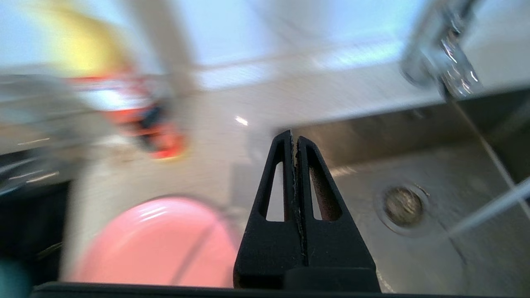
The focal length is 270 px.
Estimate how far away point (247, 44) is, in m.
0.396
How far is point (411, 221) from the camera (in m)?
0.547
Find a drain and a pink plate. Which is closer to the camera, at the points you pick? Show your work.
Drain: pixel (402, 204), depth ≈ 56.3 cm
Pink plate: pixel (164, 244), depth ≈ 33.7 cm
Comparison: 33.7 < 56.3
Closer: pink plate
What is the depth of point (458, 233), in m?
0.532
